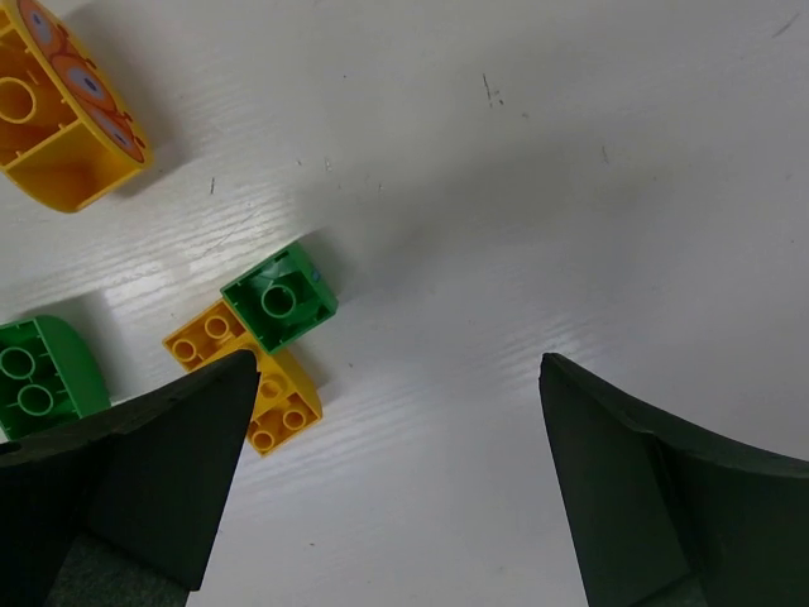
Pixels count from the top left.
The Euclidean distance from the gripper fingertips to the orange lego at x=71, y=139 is 12.6 cm.
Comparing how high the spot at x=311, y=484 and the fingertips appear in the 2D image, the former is lower.
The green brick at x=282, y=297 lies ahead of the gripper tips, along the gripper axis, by 4.4 cm.
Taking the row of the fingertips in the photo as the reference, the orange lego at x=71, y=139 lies above it.
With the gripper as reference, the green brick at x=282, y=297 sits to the left.
